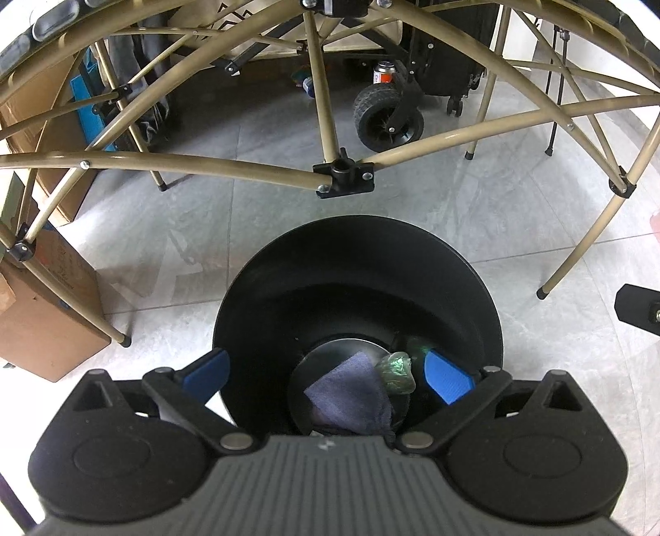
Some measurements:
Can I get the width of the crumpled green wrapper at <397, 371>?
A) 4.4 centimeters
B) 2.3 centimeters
A) 4.4 centimeters
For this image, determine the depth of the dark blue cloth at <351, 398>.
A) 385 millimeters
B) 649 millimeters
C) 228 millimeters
A) 385 millimeters
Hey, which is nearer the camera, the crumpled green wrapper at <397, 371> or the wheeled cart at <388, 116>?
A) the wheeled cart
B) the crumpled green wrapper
B) the crumpled green wrapper
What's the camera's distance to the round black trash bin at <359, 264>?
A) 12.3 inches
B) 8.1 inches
A) 12.3 inches
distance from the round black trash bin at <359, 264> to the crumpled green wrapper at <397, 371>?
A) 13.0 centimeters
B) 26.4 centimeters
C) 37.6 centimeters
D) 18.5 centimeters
D) 18.5 centimeters
